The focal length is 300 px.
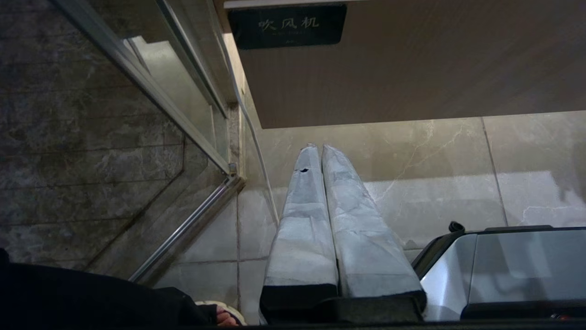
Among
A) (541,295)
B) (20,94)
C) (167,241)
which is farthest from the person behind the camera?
(20,94)

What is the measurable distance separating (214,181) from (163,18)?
30.6cm

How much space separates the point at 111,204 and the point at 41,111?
265 millimetres

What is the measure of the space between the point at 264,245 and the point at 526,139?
598 mm

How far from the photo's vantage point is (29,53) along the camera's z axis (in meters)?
0.656

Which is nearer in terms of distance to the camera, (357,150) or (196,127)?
(196,127)

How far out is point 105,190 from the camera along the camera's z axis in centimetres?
57.2

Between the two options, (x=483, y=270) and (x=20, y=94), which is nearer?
(x=483, y=270)

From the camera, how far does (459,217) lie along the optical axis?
59.5 cm

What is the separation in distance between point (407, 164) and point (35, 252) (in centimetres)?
73.0

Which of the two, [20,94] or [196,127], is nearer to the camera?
[196,127]

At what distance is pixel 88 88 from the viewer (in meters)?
0.636

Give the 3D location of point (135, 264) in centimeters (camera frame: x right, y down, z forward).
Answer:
(-28.5, 17.8, 53.1)

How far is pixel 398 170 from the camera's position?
0.624 meters

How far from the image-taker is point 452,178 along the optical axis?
2.030 feet

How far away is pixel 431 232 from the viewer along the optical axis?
0.588m

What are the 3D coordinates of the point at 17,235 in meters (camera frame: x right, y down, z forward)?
(-0.510, 0.131, 0.543)

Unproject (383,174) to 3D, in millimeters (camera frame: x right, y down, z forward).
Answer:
(185, 18, 622)

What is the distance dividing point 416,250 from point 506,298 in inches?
9.34

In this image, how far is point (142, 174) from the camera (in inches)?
23.13

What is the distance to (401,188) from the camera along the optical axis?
0.614 meters

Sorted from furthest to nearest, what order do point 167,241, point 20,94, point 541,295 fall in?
point 20,94, point 167,241, point 541,295

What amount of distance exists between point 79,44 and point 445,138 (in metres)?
0.833
